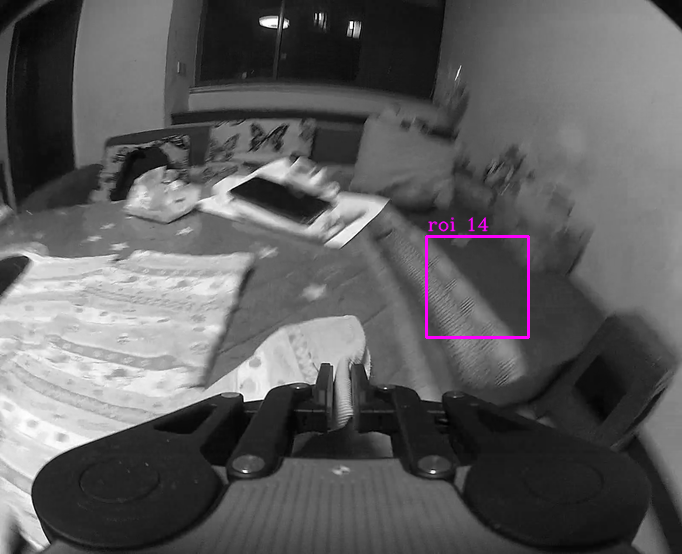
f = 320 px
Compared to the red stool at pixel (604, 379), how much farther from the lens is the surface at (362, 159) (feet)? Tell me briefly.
Approximately 3.3ft.

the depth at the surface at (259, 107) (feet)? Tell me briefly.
It's about 6.7ft away.

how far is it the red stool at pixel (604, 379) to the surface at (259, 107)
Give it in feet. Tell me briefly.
roughly 8.4ft

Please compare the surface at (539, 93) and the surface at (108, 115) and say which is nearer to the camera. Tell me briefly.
That's the surface at (539, 93).

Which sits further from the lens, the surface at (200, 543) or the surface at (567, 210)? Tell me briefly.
The surface at (567, 210), by depth.

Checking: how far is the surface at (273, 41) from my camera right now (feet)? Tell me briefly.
About 6.2ft.

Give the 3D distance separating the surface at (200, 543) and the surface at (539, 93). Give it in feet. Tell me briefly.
The distance is about 6.2ft.

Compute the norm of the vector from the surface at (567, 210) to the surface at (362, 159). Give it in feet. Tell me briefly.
roughly 3.7ft

